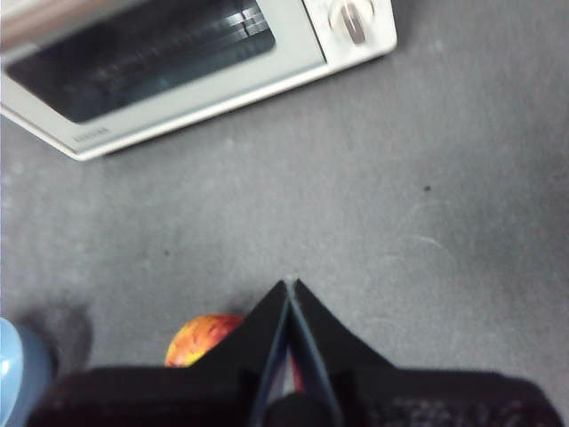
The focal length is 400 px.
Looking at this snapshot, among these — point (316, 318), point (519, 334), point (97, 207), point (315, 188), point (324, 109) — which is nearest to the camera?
point (316, 318)

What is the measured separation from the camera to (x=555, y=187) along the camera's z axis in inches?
11.63

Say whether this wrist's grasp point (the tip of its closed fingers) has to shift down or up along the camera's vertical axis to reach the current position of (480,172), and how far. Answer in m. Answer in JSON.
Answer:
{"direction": "up", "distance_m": 0.058}

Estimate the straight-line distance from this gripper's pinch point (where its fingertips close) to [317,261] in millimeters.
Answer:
202

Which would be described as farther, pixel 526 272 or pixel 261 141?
pixel 261 141

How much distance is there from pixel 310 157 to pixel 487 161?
0.150 meters

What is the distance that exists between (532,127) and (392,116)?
0.111 m

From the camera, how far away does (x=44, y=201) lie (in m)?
0.479

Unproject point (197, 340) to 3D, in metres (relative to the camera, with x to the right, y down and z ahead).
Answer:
(-0.063, 0.086, 0.268)

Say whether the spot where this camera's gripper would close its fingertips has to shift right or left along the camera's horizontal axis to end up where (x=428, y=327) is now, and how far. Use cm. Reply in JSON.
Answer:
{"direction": "right", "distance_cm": 9.7}

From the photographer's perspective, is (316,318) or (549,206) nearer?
(316,318)

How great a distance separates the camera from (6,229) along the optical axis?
0.482 meters

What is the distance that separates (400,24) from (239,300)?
313 millimetres

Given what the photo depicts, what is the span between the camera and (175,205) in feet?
1.342

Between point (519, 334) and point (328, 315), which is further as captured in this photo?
point (519, 334)

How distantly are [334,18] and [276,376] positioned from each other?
30.2 centimetres

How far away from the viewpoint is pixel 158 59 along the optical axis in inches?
13.40

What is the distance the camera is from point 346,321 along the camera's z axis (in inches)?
12.08

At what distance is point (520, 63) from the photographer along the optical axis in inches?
13.53

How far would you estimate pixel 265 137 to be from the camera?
406 millimetres

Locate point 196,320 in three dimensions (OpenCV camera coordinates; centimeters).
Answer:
(-6.7, 7.7, 28.5)

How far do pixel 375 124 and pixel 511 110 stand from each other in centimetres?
11.0

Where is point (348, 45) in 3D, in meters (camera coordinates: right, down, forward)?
(0.049, -0.146, 0.352)

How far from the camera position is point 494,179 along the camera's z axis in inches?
12.29

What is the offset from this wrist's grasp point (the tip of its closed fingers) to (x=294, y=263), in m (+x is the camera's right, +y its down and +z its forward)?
(0.003, 0.018, 0.207)

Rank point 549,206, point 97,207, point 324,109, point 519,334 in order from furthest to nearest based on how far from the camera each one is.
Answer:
point 97,207 → point 324,109 → point 549,206 → point 519,334

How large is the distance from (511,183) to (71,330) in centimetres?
41.4
